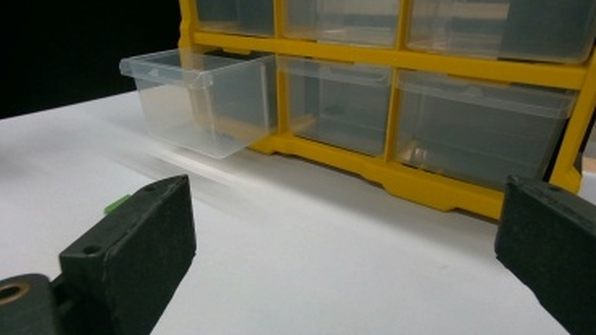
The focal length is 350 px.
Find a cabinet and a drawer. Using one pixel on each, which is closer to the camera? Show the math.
Cabinet: at (422, 65), depth ≈ 25.4 cm
Drawer: at (198, 100), depth ≈ 29.6 cm
Depths: 25.4 < 29.6
Closer to the camera: cabinet
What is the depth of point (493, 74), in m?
0.227
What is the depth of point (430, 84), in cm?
25.4
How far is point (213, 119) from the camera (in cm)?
29.8
